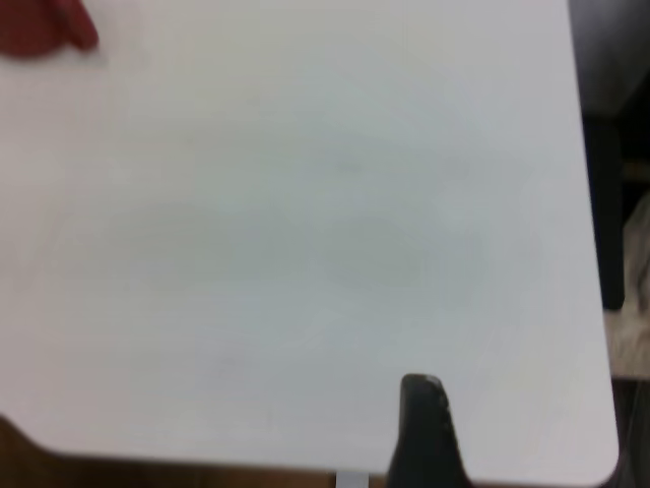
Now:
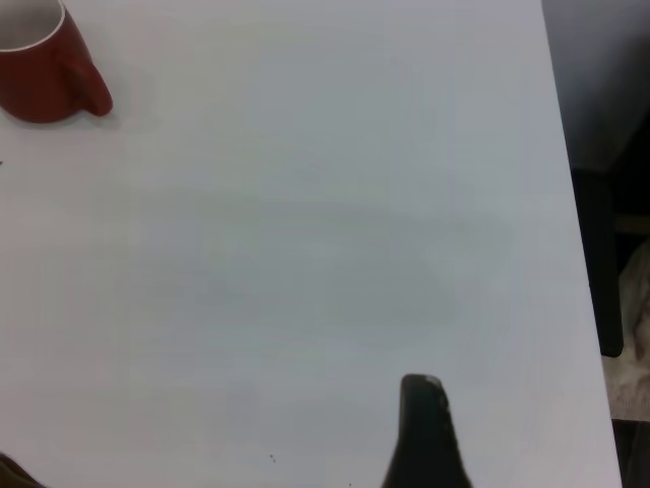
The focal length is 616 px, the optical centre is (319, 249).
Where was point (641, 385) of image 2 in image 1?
[641, 341]
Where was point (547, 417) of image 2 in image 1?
[549, 375]
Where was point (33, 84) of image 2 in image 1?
[14, 16]
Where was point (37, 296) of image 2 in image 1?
[25, 244]
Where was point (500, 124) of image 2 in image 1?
[513, 66]
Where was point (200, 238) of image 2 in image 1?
[195, 185]
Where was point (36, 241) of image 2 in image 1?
[22, 186]
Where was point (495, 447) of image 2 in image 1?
[494, 405]
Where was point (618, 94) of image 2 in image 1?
[634, 33]
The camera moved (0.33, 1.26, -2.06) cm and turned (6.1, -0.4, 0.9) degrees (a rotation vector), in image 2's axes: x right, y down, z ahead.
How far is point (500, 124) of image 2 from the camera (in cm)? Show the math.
Same point in image 1: (513, 66)
Lens distortion: small
Corrected for the turn = (513, 66) rotated by (-6.1, 0.4, -0.9) degrees = (510, 132)
Disparity in x = 510 - 500 = 10 px
Pixels from centre = 510 - 319 = 191 px
Depth = (focal length * move right - pixels from centre * move ahead) / disparity = (616 * 0.33 - 191 * (-2.06)) / 10 = (203.28 - (-393.46)) / 10 = 596.74 / 10 = 59.7 cm
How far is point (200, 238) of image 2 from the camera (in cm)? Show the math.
Same point in image 1: (195, 185)
Lens distortion: small
Corrected for the turn = (195, 185) rotated by (-6.1, 0.4, -0.9) degrees = (200, 253)
Disparity in y = 253 - 238 = 15 px
Pixels from centre = 253 - 249 = 4 px
Depth = (focal length * move down - pixels from centre * move ahead) / disparity = (616 * 1.26 - 4 * (-2.06)) / 15 = (776.16 - (-8.24)) / 15 = 784.4 / 15 = 52.3 cm
